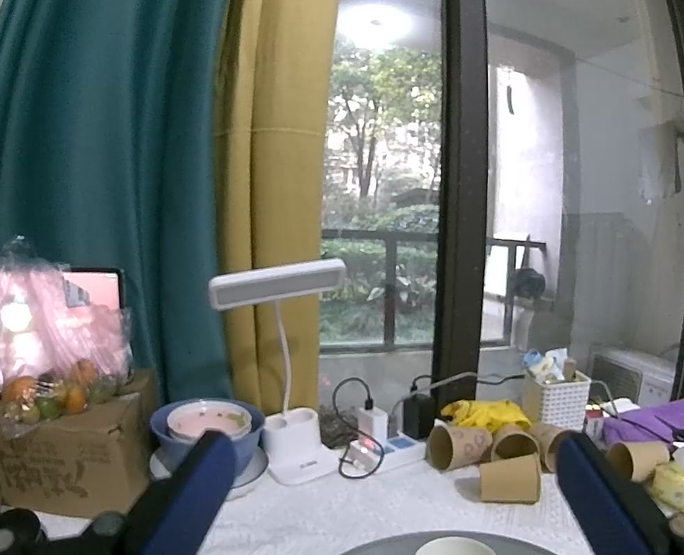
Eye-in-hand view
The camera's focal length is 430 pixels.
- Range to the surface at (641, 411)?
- 61.7 cm
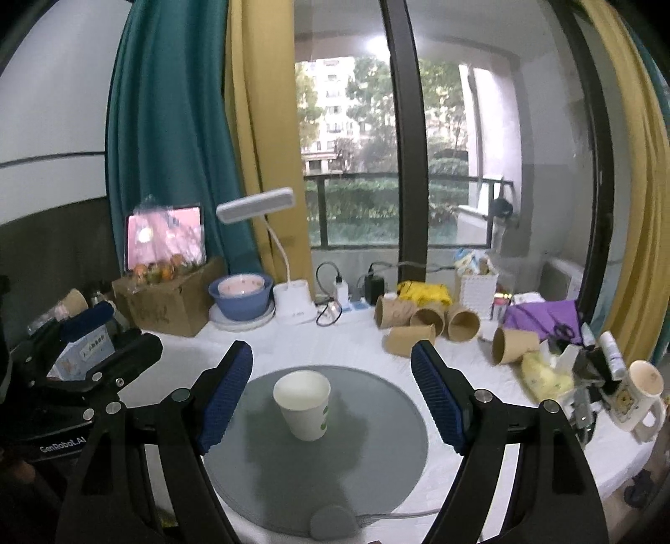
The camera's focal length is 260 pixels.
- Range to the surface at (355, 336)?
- 55.1 cm
